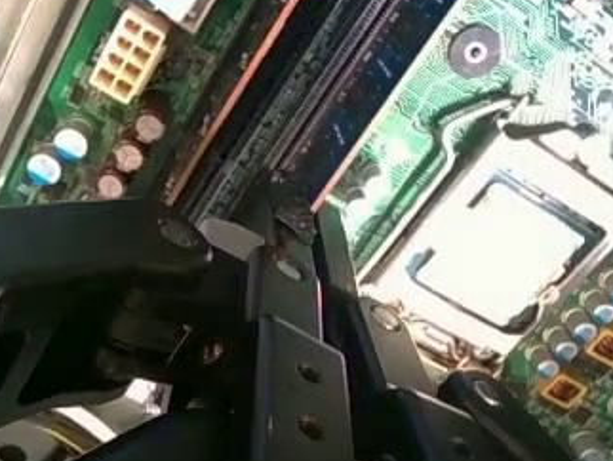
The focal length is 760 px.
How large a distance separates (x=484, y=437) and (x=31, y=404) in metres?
0.060

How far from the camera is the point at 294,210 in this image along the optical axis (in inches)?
5.88

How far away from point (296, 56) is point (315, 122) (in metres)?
0.017

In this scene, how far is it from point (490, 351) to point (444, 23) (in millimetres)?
94

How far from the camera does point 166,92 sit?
171mm

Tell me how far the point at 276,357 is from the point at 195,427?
0.014 meters

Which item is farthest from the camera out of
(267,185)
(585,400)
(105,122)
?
(585,400)

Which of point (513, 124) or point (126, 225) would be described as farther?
point (513, 124)

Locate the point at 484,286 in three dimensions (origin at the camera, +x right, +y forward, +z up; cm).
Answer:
(4.7, 20.2, -1.5)

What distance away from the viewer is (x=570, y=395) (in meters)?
0.221

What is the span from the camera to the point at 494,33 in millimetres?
175

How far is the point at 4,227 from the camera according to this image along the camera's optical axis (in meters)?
0.092

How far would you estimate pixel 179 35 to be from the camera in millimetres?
167

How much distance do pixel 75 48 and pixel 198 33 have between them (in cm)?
3.0

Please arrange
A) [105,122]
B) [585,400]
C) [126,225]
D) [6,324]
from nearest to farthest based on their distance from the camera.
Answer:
[6,324] → [126,225] → [105,122] → [585,400]

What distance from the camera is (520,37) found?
0.576 feet

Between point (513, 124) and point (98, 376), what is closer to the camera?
point (98, 376)

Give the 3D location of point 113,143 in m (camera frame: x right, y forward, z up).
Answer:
(-0.046, 0.176, 0.020)

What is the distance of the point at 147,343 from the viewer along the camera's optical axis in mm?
105

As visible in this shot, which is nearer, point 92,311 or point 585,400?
point 92,311

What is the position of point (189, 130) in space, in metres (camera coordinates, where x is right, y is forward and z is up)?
(-0.027, 0.171, 0.023)

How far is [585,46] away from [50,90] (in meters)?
0.125

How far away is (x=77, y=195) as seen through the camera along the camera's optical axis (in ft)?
0.599
